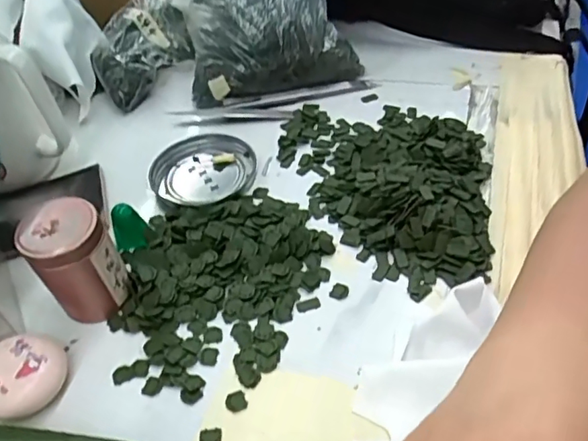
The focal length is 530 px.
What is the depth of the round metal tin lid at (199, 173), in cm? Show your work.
Opposite edges: (148, 181), (256, 159)
Real size parallel to the image plane ≈ 8.4 cm
Size in pixels = sqrt((256 - 148)^2 + (181 - 159)^2) = 110 px
Depth = focal length * real size / size in pixels = 530 * 8.4 / 110 = 40.5 cm
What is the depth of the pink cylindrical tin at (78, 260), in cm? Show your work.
Opposite edges: (38, 207), (118, 310)
Real size parallel to the image plane ≈ 7.6 cm
Size in pixels = sqrt((118 - 38)^2 + (310 - 207)^2) = 130 px
Depth = focal length * real size / size in pixels = 530 * 7.6 / 130 = 31.0 cm
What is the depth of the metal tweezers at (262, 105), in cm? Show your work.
Opposite edges: (176, 120), (376, 87)
Real size parallel to the image plane ≈ 17.1 cm
Size in pixels = sqrt((376 - 176)^2 + (120 - 87)^2) = 203 px
Depth = focal length * real size / size in pixels = 530 * 17.1 / 203 = 44.6 cm
